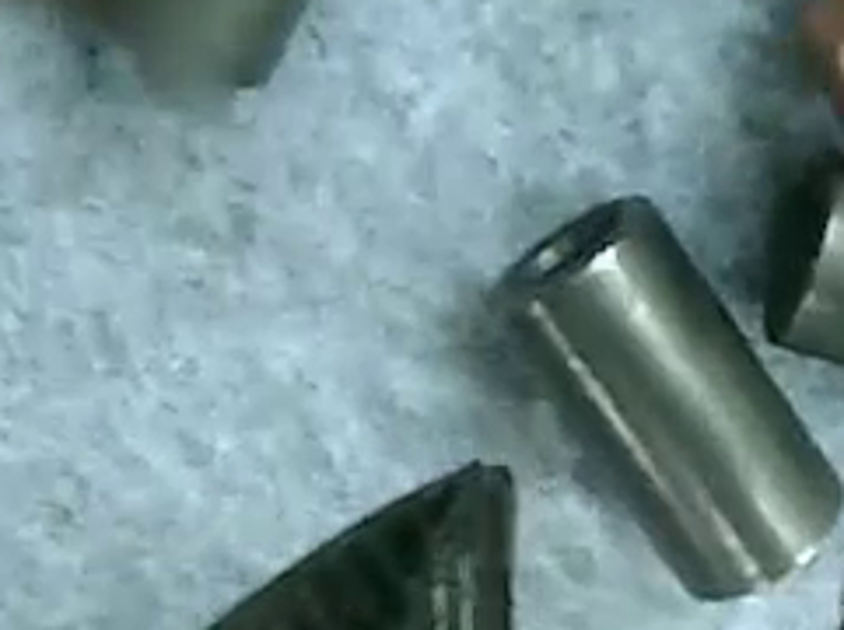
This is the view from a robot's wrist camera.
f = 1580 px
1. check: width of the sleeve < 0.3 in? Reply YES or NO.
NO.
